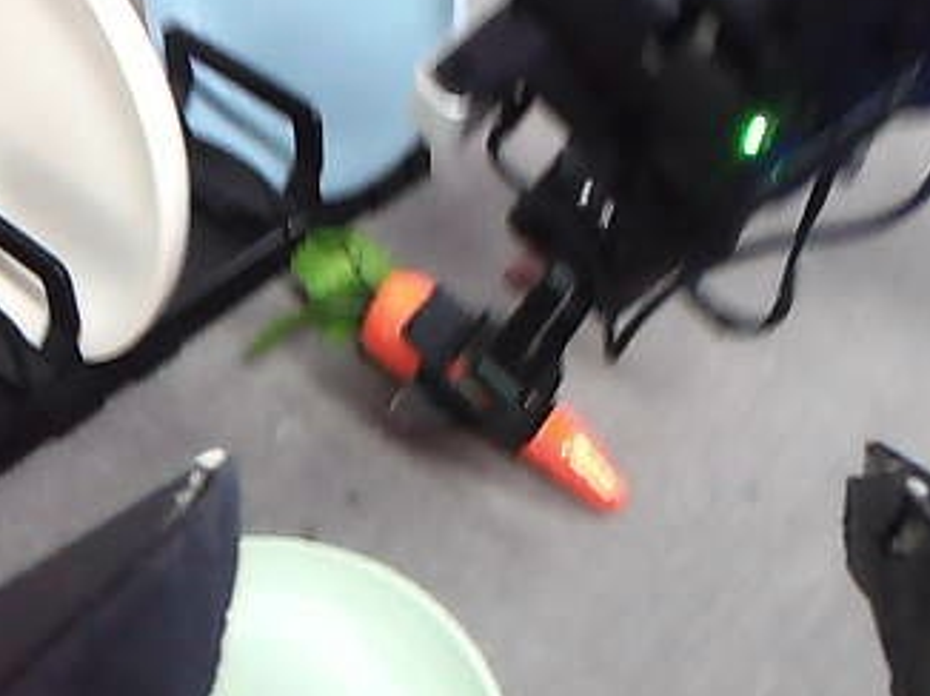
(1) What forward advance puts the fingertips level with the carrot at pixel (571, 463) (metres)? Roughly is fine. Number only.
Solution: 0.36
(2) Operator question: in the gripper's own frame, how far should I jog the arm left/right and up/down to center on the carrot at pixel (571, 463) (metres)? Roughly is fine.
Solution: 0.01 right / 0.21 down
